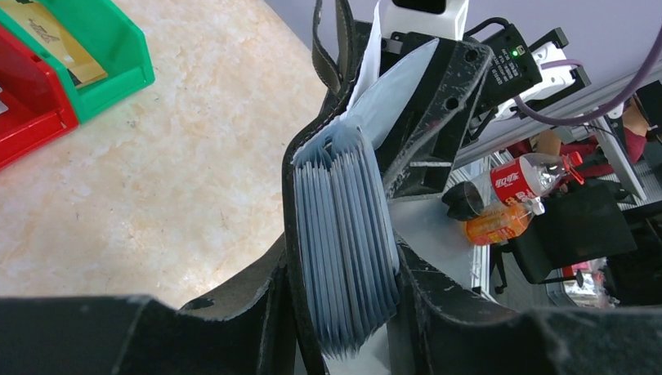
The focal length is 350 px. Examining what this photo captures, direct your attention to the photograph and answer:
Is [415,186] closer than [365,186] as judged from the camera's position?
No

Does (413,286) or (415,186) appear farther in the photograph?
(415,186)

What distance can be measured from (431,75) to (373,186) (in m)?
0.133

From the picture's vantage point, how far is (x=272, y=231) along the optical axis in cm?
56.0

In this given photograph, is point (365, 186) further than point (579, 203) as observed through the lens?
No

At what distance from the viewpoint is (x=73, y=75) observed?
0.433 metres

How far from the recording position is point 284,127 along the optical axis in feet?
2.176

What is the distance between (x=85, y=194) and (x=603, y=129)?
1139mm

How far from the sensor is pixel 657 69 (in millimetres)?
661

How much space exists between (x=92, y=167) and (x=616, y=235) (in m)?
2.986

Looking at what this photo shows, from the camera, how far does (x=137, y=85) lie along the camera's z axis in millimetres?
463

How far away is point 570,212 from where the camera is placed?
253.3cm

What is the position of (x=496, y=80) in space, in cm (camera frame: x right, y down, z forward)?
(13.5, -8.7, 28.2)

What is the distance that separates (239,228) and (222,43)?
0.342 metres

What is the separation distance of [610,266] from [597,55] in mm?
4424

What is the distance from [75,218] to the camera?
1.284ft

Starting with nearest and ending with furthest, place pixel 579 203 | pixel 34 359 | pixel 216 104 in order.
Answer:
pixel 34 359 < pixel 216 104 < pixel 579 203

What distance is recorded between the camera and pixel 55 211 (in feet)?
1.256

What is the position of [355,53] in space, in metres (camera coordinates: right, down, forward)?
(0.009, -0.049, 0.128)

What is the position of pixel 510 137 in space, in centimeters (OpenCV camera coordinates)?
(44.2, -12.3, 85.3)

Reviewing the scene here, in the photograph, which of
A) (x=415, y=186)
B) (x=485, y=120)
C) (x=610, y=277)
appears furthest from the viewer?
(x=610, y=277)

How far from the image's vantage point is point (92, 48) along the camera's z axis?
1.525 feet

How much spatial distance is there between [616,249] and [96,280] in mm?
2962
